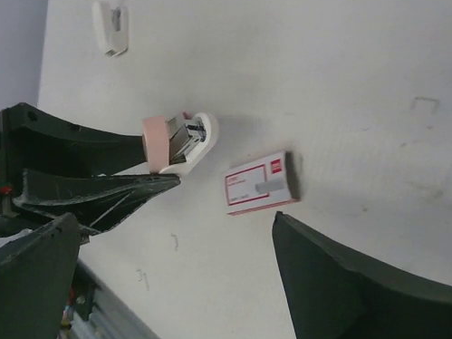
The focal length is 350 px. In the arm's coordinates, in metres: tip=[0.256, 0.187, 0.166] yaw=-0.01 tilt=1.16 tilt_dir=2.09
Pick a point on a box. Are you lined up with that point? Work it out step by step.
Box: pixel (265, 183)
Spot straight below the gripper: (336, 208)
Gap right in the image ≈ -0.050 m
Gap up in the image ≈ 0.017 m
Image right, in the arm's axes = (cos(yaw), sin(yaw)) = (cos(-0.01), sin(-0.01)) = (1.000, -0.010)
Image up, in the arm's axes = (-sin(yaw), cos(yaw)) = (0.010, 1.000)
Move = gap right * image right + gap up * image up = -0.050 * (1.000, -0.010) + 0.017 * (0.010, 1.000) = (-0.050, 0.018) m
Target = tip + move = (0.256, 0.187) + (-0.050, 0.018) = (0.206, 0.205) m
Distance to move = sqrt((-0.050)^2 + 0.018^2) = 0.053 m
Lined up (within 0.02 m)? 0.053 >= 0.02, so no
